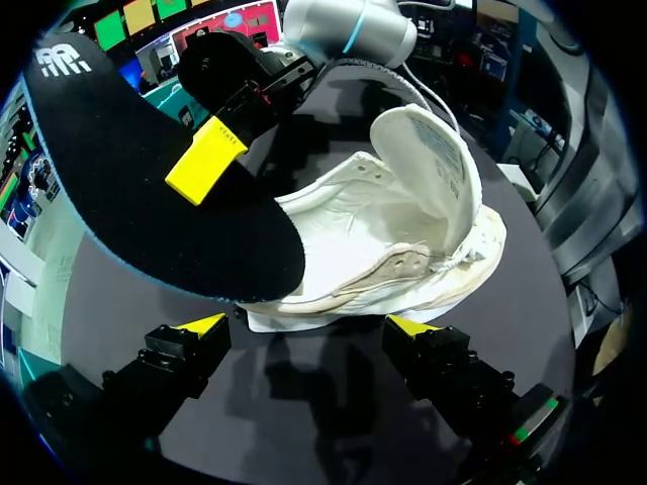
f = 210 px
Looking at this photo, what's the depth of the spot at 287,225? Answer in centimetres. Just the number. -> 13.3
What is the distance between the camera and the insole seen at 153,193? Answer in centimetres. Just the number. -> 7.0
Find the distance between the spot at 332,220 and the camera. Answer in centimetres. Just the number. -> 17.8
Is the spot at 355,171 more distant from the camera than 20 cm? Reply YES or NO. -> NO.
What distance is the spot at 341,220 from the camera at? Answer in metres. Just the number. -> 0.181
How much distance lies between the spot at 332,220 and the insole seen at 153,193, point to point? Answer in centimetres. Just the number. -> 13.6
